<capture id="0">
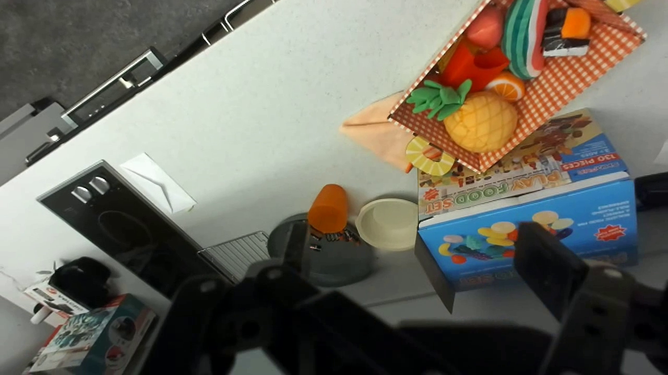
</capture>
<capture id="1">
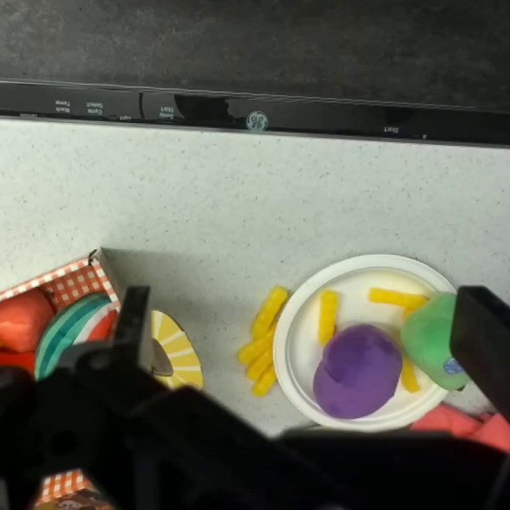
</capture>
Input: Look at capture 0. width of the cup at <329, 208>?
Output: 3.0 inches
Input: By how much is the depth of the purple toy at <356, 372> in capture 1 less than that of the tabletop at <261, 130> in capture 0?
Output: 11.3 inches
